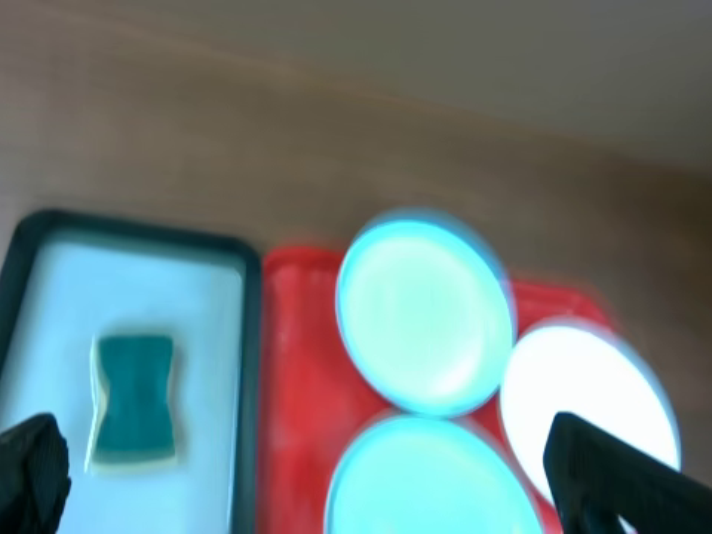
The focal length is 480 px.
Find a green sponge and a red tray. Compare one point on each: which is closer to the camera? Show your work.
Green sponge: at (132, 358), depth ≈ 34.0 cm
Red tray: at (321, 402), depth ≈ 39.7 cm
Compare the depths: 34.0 < 39.7
Closer to the camera: green sponge
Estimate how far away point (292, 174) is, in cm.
50.4
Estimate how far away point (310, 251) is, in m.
0.446
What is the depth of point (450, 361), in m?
0.448
